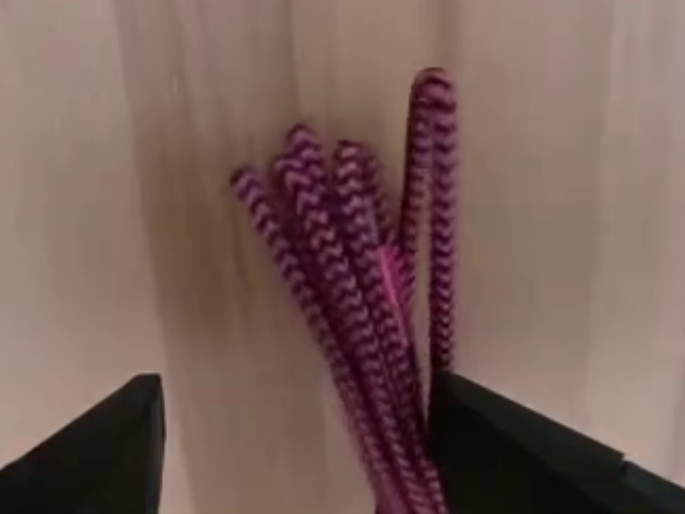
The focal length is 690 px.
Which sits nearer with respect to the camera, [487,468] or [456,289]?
[487,468]

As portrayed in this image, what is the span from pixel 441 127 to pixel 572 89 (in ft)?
0.073

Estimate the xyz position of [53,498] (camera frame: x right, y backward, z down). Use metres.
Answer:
(-0.027, -0.061, 0.023)

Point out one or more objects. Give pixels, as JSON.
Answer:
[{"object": "magenta cable", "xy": [363, 300]}]

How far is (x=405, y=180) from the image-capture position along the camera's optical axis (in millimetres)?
111

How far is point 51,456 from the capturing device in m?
0.069

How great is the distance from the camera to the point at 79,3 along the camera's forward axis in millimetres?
107

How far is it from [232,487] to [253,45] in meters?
0.084

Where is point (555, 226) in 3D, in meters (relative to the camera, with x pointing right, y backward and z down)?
(0.034, -0.119, -0.005)

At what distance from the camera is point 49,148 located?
114 mm

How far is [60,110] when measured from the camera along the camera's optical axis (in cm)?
11.2

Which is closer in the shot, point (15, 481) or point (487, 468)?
point (15, 481)

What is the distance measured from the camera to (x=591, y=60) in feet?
0.366

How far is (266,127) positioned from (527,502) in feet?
0.224

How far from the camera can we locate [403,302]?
0.114m

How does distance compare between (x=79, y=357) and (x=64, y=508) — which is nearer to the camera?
(x=64, y=508)

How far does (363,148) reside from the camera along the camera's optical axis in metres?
0.110

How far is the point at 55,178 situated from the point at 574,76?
8.7 centimetres
